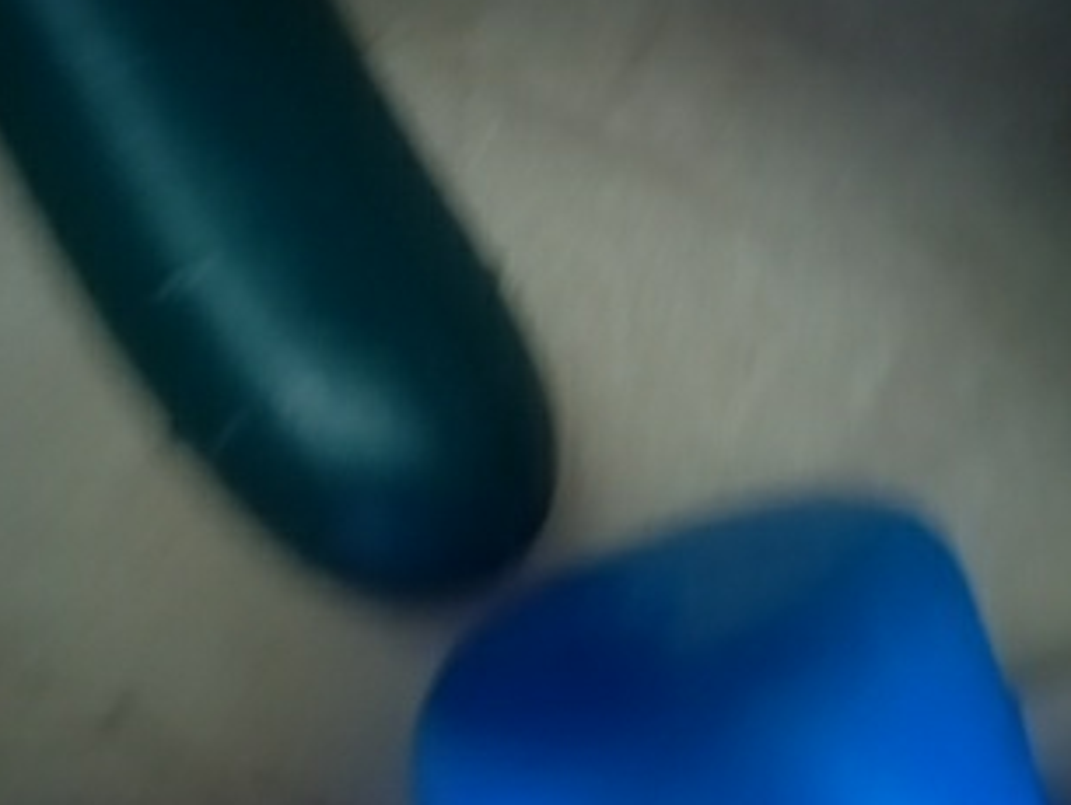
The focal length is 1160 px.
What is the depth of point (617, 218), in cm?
9.1
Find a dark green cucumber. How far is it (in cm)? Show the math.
Location: (204, 183)
Endpoints: (41, 211), (355, 43)
Size in pixels = sqrt((355 - 41)^2 + (211 - 43)^2) = 356 px
True size ≈ 2.4 cm
Distance = focal length * true size / size in pixels = 1160 * 2.4 / 356 = 7.8 cm
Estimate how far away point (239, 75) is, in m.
0.073
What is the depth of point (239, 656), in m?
0.091
